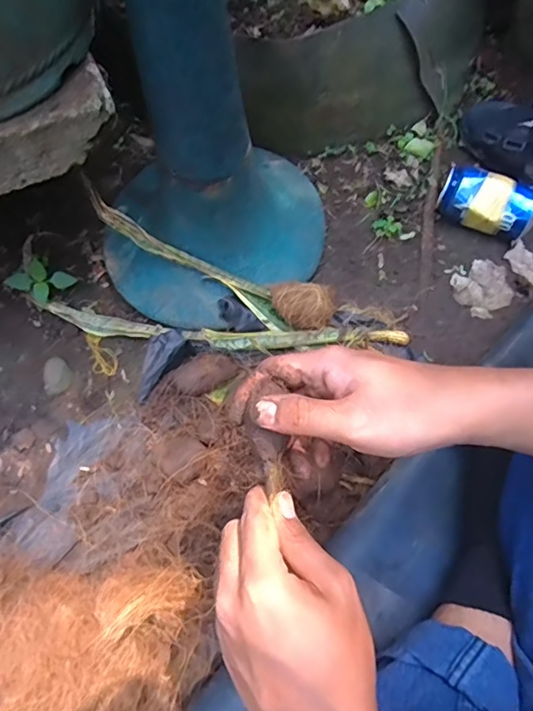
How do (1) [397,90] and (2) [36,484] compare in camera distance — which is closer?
(2) [36,484]

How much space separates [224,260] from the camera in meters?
0.593

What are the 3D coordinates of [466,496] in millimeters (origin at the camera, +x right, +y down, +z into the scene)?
(198, 140, 508)

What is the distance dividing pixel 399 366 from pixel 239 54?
474 mm

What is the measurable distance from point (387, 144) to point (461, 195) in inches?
5.45

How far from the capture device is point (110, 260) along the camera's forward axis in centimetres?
64.0

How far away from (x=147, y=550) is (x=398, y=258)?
17.87 inches

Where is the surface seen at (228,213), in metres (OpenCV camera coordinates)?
(-0.041, -0.153, 0.552)

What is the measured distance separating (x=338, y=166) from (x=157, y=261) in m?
0.285

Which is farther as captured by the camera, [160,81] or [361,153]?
[361,153]

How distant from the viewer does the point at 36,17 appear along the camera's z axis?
0.336m

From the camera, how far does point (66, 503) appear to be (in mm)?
554

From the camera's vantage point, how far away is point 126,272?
2.059 feet

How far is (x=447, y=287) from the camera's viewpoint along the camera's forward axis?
2.092ft

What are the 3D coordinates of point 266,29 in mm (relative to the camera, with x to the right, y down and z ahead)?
(0, -399, 626)

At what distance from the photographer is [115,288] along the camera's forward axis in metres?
0.644

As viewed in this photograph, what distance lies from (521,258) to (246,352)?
37.0cm

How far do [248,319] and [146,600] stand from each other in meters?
0.313

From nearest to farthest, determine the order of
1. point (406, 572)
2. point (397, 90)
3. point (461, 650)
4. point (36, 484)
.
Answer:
point (461, 650) → point (406, 572) → point (36, 484) → point (397, 90)

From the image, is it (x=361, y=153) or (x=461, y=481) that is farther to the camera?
(x=361, y=153)

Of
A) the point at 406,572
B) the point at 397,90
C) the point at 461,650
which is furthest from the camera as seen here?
the point at 397,90

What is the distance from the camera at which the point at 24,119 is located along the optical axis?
0.383 m

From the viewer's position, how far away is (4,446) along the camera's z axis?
1.928 ft
